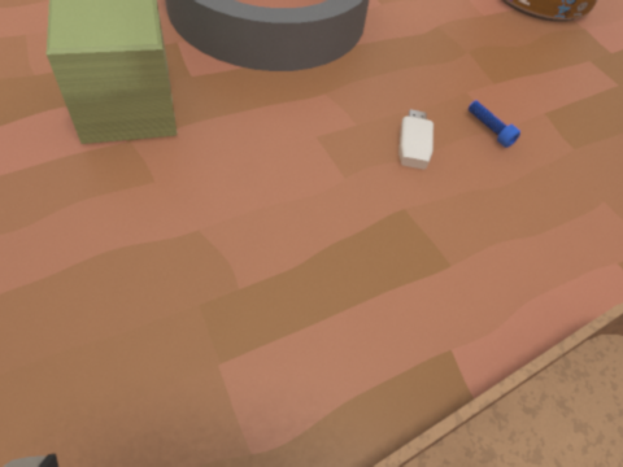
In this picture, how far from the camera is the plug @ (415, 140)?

8.0 inches

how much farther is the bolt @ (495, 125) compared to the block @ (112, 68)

1.7 inches

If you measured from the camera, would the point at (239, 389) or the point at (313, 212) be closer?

the point at (239, 389)

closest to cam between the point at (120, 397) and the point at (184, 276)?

the point at (120, 397)

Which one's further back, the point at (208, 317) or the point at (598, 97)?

the point at (598, 97)

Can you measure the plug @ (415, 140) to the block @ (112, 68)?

4.4 inches

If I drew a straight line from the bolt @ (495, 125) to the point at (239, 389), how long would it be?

5.9 inches

